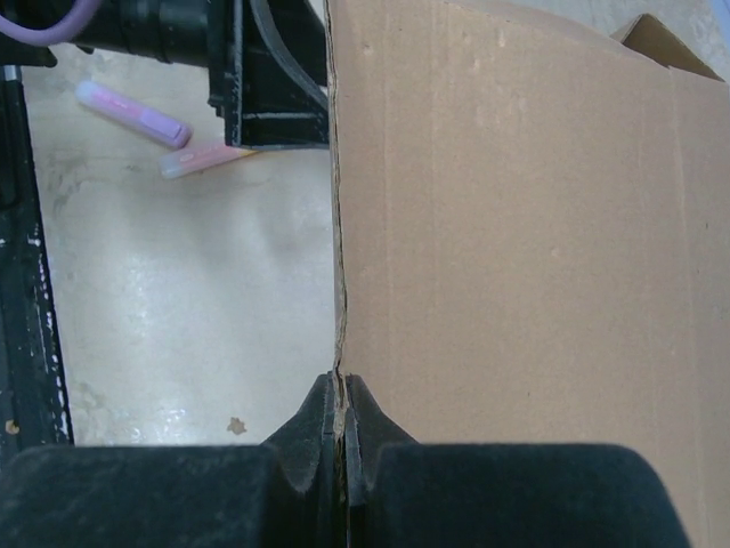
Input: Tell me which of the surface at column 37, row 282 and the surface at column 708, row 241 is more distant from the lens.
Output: the surface at column 37, row 282
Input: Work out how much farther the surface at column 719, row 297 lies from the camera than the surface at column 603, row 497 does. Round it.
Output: 21 centimeters
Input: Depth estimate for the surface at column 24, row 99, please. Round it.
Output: 47 centimeters
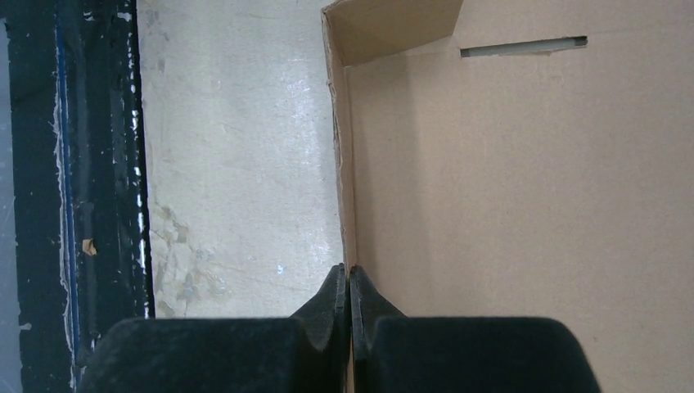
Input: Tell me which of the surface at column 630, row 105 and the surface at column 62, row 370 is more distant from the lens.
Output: the surface at column 62, row 370
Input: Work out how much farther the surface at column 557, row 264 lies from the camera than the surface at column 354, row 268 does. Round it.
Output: 4 centimeters
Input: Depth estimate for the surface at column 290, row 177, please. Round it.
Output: 22 centimeters
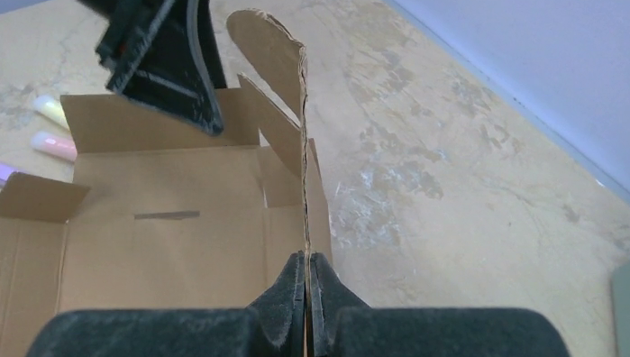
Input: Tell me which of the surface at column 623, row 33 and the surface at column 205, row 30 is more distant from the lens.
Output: the surface at column 623, row 33
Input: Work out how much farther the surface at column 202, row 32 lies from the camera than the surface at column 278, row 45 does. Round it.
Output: 16 centimeters
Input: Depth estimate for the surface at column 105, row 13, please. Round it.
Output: 25 centimeters
